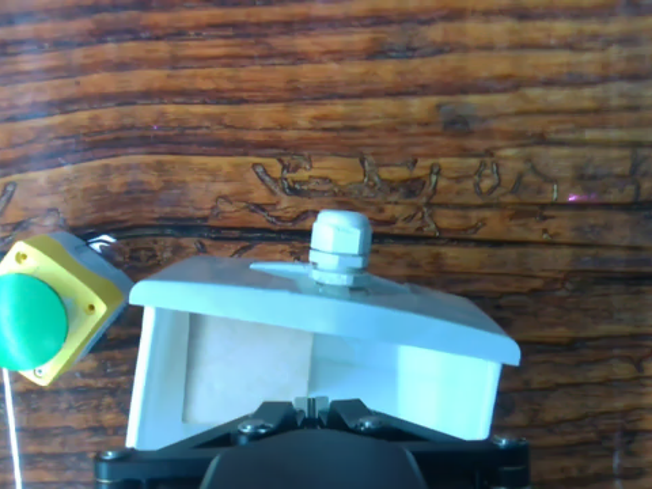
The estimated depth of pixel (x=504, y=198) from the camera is 43.9 cm.
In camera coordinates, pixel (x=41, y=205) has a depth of 44.7 cm.
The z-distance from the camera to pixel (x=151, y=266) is 45.1 cm.
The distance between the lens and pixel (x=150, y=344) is 26.6 cm.
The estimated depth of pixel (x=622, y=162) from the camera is 43.4 cm.
